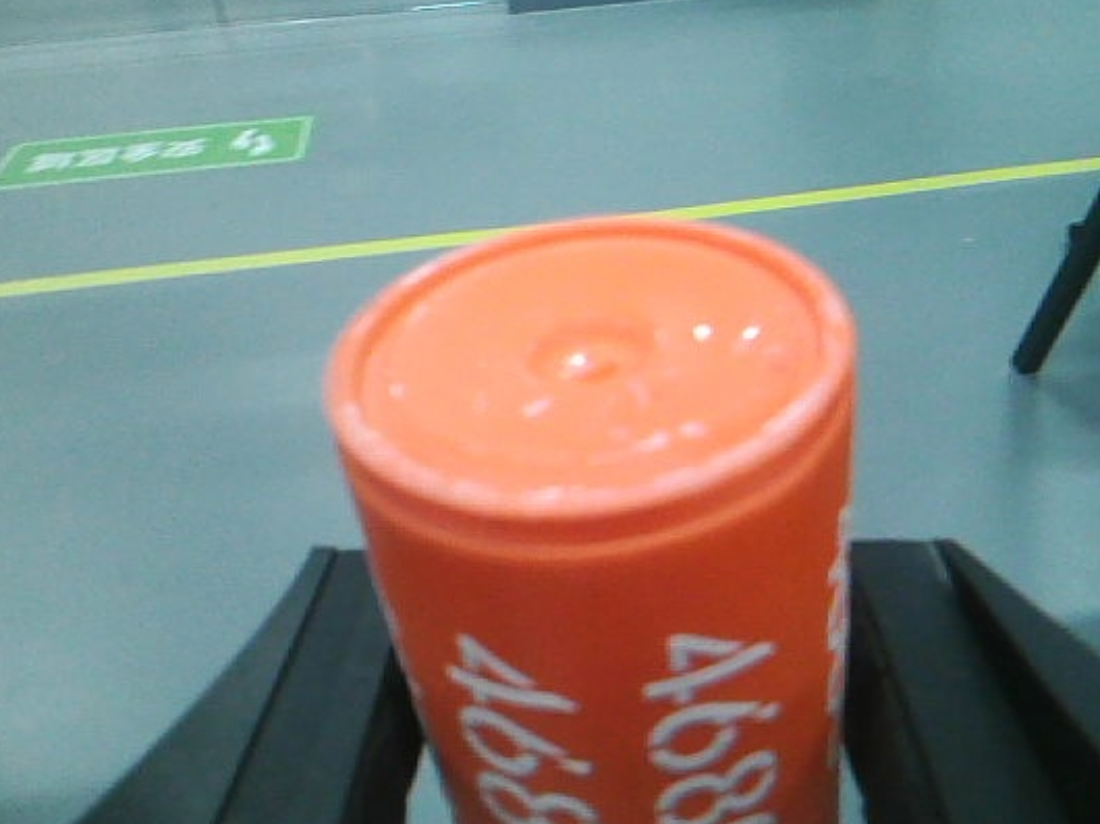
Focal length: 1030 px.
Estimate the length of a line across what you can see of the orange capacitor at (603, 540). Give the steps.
Real size ≈ 3.9 cm
Edges: (366, 540), (847, 540)
Apparent size = 847 − 366 = 481 px
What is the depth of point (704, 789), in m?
0.086
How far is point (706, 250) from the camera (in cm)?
9.9
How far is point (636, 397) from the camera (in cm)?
8.2
